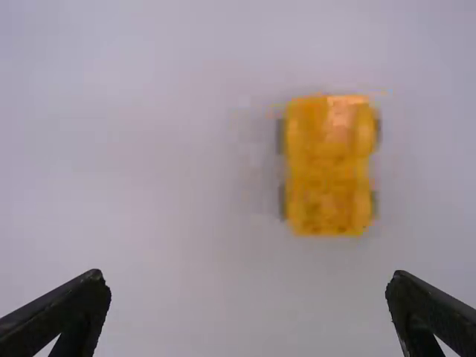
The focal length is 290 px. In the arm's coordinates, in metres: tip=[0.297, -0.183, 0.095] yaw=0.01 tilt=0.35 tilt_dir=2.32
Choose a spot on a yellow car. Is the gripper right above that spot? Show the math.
Yellow car: pixel (329, 165)
Spot straight below the gripper: (285, 194)
Error right in the image ~ 0.029 m
Error up in the image ~ 0.026 m
Image right, in the arm's axes = (cos(yaw), sin(yaw)) = (cos(0.01), sin(0.01)) = (1.000, 0.010)
Image up, in the arm's axes = (-sin(yaw), cos(yaw)) = (-0.010, 1.000)
Move = error right * image right + error up * image up = 0.029 * (1.000, 0.010) + 0.026 * (-0.010, 1.000) = (0.029, 0.026) m
New position = tip + move = (0.297, -0.183) + (0.029, 0.026) = (0.326, -0.157) m
Length of the move = sqrt(0.029**2 + 0.026**2) = 0.039 m
Lined up (within 0.02 m)? 0.039 >= 0.02, so no
